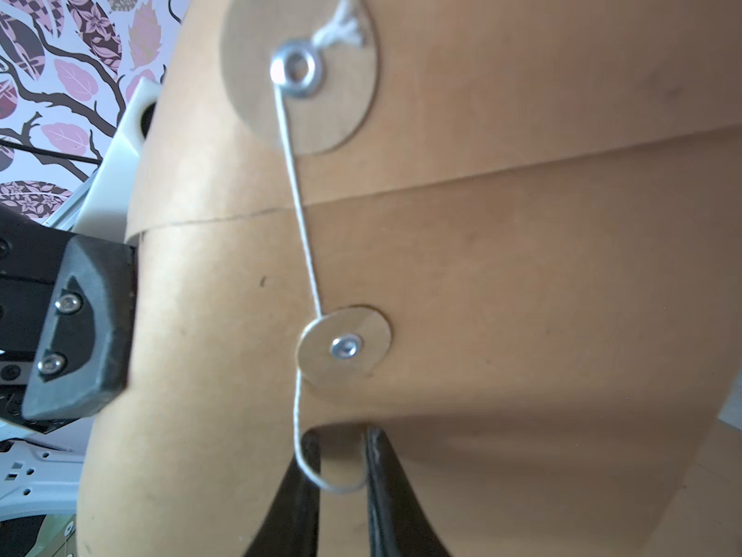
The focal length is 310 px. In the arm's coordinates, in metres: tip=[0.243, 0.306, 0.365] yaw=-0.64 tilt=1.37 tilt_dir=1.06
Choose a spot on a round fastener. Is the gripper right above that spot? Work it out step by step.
Round fastener: at (53, 362)
Where the gripper would land: (343, 446)
Offset right in the image ≈ -0.089 m
Offset up in the image ≈ 0.025 m
Image right, in the arm's axes = (cos(yaw), sin(yaw)) = (cos(-0.64), sin(-0.64)) = (0.802, -0.597)
Image up, in the arm's axes = (-sin(yaw), cos(yaw)) = (0.597, 0.802)
Move = offset right × image right + offset up × image up = -0.089 × (0.802, -0.597) + 0.025 × (0.597, 0.802) = (-0.056, 0.073) m
Goal = tip + move = (0.243, 0.306) + (-0.056, 0.073) = (0.187, 0.379) m
Length of the move = √((-0.056)² + 0.073²) = 0.092 m
Lined up (within 0.02 m)? 0.092 ≥ 0.02, so no
